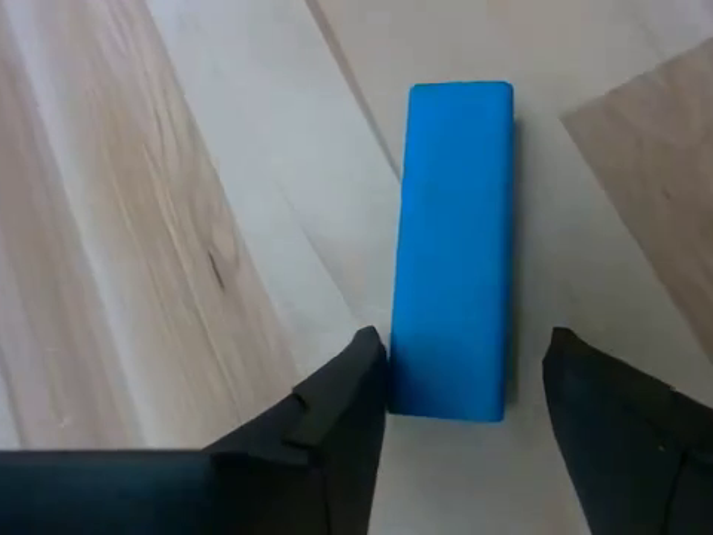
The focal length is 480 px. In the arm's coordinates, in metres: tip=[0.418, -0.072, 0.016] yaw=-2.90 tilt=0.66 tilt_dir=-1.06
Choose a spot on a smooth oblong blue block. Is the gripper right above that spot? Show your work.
Smooth oblong blue block: pixel (453, 244)
Going straight down, the gripper lands at: (463, 356)
Error right in the picture ≈ 0.000 m
Error up in the picture ≈ 0.023 m
Picture right, in the arm's axes = (cos(yaw), sin(yaw)) = (cos(-2.90), sin(-2.90)) = (-0.971, -0.239)
Picture up, in the arm's axes = (-sin(yaw), cos(yaw)) = (0.239, -0.971)
Move = error right · picture right + error up · picture up = 0.000 · (-0.971, -0.239) + 0.023 · (0.239, -0.971) = (0.005, -0.022) m
Target = tip + move = (0.418, -0.072) + (0.005, -0.022) = (0.423, -0.094) m
Length of the move = √(0.005² + (-0.022)²) = 0.023 m
Lined up (within 0.02 m)? 0.023 ≥ 0.02, so no
